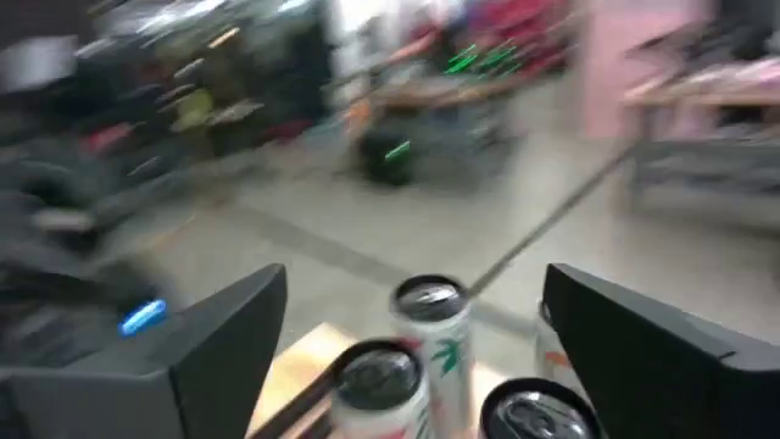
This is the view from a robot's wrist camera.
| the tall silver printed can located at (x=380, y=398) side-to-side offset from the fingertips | left: 1.4 cm |
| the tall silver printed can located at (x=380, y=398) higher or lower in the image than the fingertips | lower |
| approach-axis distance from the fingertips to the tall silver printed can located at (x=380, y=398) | 6.9 cm |
